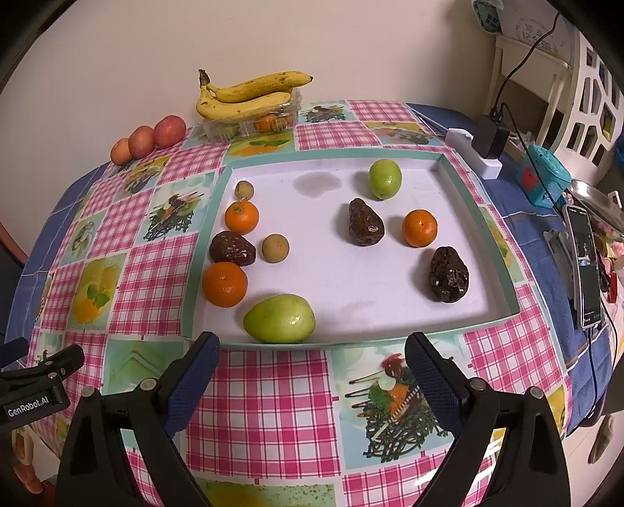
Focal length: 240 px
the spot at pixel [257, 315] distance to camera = 16.6 centimeters
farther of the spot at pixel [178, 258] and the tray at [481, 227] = the spot at pixel [178, 258]
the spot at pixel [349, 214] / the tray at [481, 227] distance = 14.8 centimeters
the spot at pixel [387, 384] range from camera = 16.0 centimeters
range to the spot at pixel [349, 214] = 24.8 centimeters
